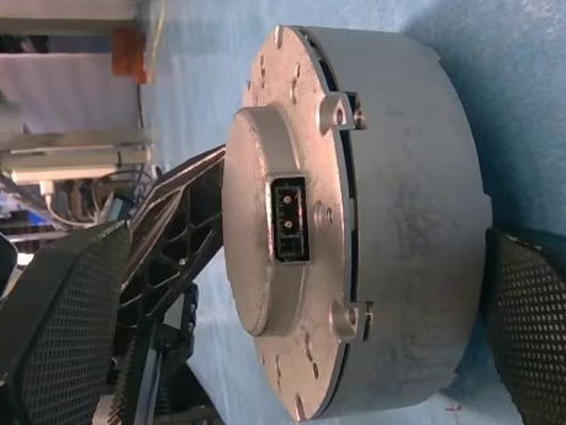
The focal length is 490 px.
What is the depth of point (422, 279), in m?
0.086
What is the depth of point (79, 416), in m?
0.075
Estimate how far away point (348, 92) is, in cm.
8.9
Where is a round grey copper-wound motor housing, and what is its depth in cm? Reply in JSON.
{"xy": [359, 211], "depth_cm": 8.3}
